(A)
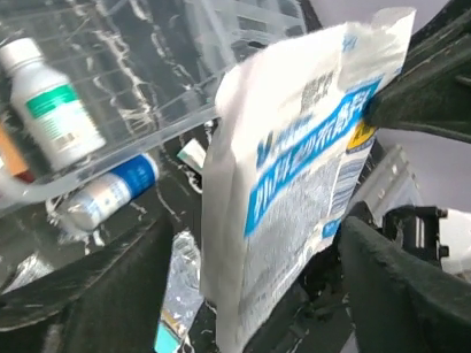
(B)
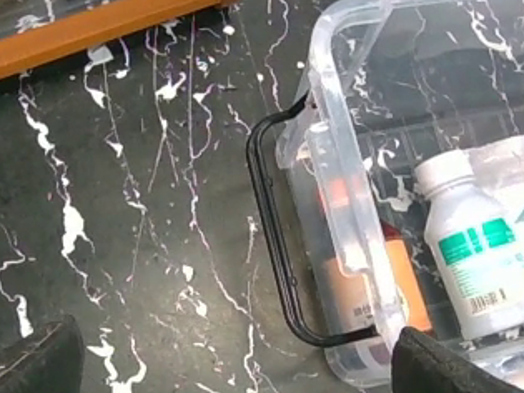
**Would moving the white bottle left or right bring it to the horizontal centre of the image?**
left

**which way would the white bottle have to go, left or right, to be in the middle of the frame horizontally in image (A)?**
right

